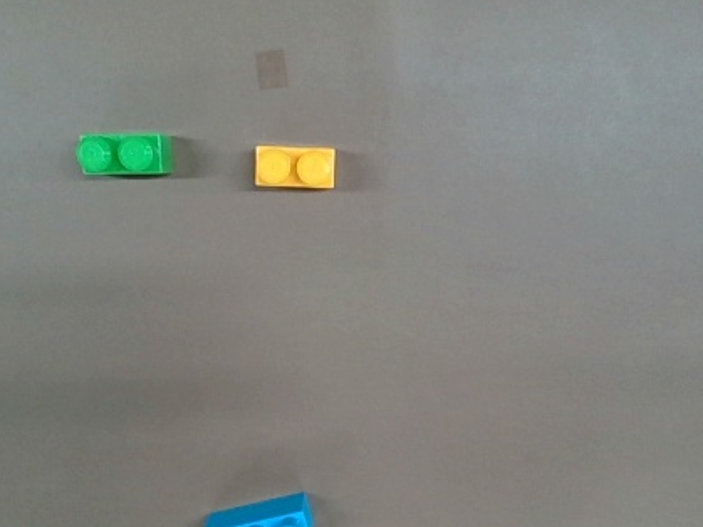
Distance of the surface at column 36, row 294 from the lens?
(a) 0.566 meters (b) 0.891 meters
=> a
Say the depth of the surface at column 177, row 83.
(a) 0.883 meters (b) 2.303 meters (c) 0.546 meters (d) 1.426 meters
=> c
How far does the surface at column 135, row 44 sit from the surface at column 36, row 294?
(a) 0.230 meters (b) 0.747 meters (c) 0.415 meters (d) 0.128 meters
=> a
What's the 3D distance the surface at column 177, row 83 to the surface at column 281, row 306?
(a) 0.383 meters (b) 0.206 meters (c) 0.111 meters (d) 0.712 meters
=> b
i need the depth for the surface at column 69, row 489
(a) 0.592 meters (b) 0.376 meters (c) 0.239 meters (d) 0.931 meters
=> a
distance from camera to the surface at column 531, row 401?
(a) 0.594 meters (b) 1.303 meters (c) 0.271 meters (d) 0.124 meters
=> a
